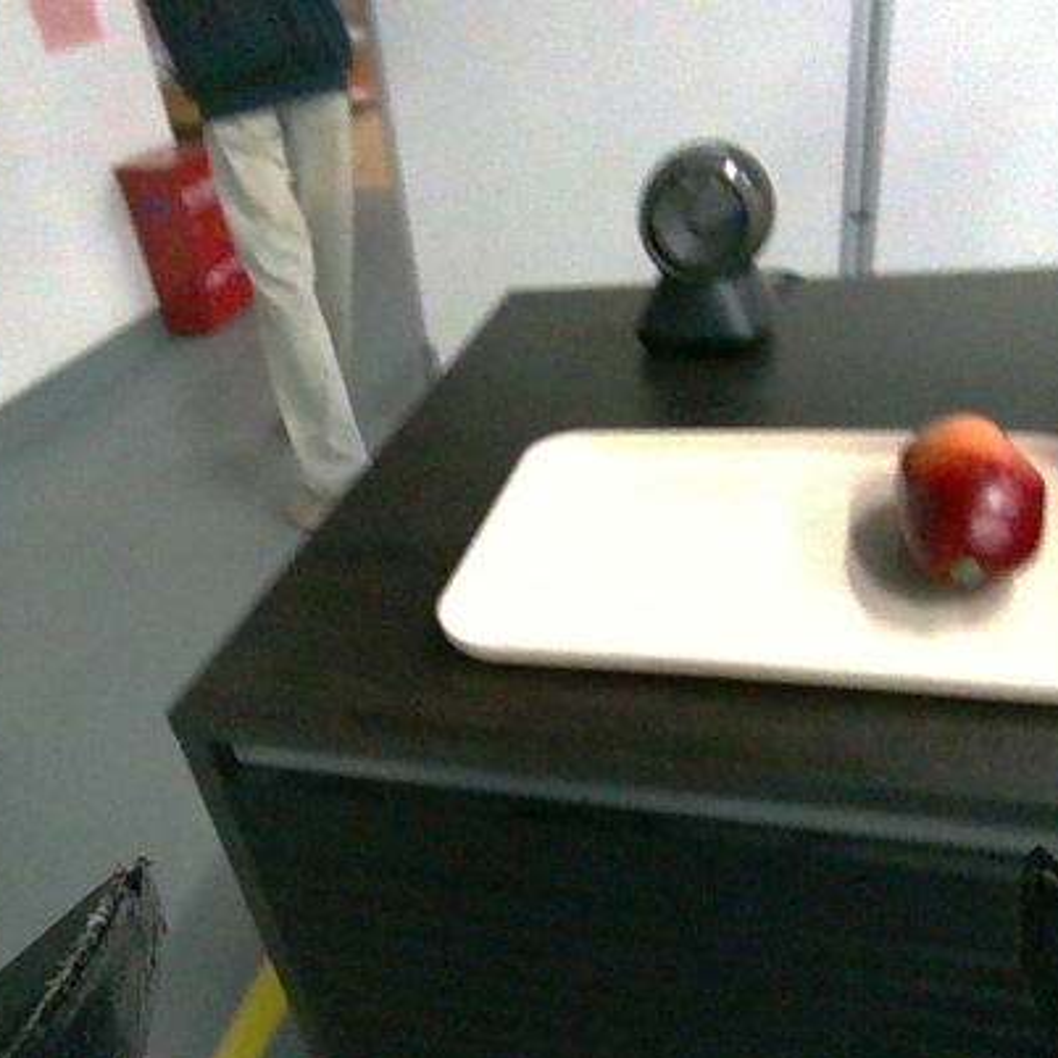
What gripper opening do I need for the mango, in centimeters?
6.2

What distance separates the mango from the camera, in centimeters?
44.8

